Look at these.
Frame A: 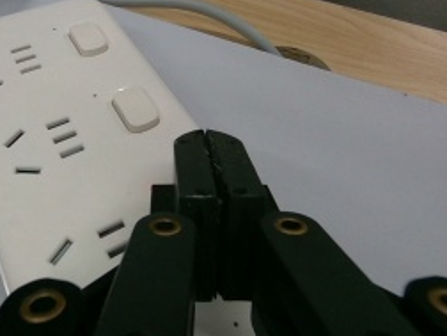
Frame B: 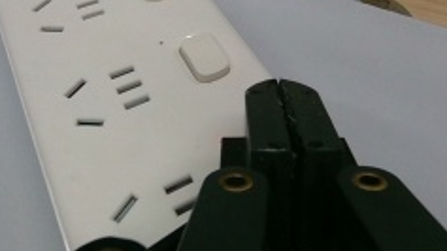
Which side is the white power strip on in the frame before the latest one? left
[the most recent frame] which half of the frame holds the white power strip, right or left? left
